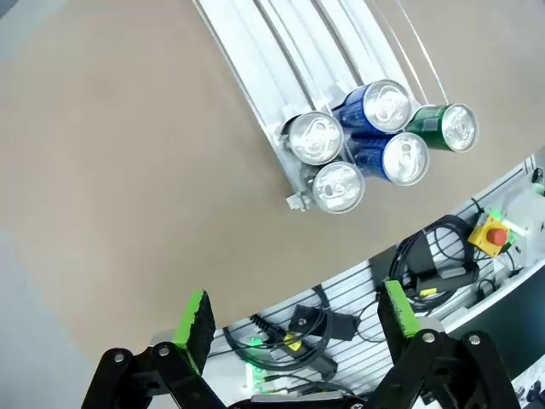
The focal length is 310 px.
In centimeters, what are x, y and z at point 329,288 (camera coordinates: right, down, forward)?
(12.0, 16.6, 62.1)

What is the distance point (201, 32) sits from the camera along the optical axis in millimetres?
369

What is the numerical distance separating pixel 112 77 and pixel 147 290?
0.327m

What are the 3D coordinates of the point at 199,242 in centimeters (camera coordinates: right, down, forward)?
(-10.4, 4.9, 43.5)

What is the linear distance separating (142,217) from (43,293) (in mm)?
274

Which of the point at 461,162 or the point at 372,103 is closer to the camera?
the point at 372,103

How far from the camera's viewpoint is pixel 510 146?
43.0cm

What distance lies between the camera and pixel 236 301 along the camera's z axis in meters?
0.459

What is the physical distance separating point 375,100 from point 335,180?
0.087 metres

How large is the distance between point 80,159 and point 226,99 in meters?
0.238

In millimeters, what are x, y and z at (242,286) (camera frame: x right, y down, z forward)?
(-45, 117, 454)

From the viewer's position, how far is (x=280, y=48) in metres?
0.377

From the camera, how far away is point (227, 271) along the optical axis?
0.447 metres

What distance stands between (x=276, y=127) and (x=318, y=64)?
0.105m

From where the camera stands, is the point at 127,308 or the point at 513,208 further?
the point at 513,208

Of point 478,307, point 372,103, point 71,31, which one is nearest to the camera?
point 372,103

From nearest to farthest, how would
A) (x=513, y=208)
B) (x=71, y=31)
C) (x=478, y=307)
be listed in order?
(x=71, y=31) < (x=513, y=208) < (x=478, y=307)

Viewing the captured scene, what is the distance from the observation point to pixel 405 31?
15.02 inches

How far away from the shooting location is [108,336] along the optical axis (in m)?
0.466

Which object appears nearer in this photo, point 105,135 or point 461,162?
point 105,135

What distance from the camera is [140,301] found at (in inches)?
17.81

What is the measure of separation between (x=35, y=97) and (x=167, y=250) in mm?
336

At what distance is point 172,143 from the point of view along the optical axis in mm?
402
